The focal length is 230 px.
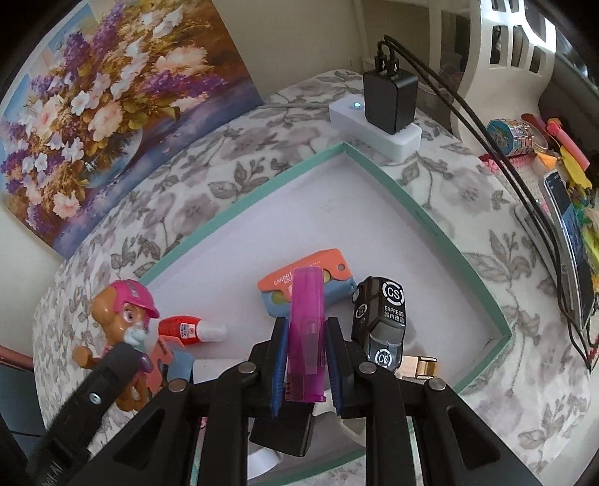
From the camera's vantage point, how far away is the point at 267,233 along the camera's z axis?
0.217 meters

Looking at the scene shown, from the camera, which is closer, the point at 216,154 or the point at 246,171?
the point at 246,171

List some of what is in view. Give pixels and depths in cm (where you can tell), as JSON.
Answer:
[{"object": "dark toy car", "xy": [382, 320], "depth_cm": 12.5}, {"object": "phone", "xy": [567, 231]}, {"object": "black charger", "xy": [389, 96], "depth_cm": 15.8}, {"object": "tray", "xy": [423, 209]}, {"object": "white power strip", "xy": [374, 129], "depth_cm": 20.9}, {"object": "translucent pink tube", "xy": [304, 329], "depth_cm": 11.9}]

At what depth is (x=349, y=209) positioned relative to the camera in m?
0.207

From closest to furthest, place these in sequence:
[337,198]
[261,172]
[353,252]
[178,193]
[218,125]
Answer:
[353,252] < [337,198] < [261,172] < [178,193] < [218,125]

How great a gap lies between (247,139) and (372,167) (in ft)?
0.641

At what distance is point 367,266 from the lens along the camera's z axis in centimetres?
18.4

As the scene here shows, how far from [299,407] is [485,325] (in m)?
0.157

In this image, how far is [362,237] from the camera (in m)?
0.194

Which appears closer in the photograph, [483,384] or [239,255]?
[483,384]

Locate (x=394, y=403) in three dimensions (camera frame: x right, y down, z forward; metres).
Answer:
(0.029, 0.045, 0.059)

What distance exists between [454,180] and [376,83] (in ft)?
0.423

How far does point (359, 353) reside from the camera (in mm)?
91

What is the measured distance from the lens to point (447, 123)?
0.833ft

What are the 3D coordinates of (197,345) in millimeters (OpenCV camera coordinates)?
(-101, 78, 192)

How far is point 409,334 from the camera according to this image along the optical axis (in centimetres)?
15.7

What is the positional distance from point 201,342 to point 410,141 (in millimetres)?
290

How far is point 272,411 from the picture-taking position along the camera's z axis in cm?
6.5
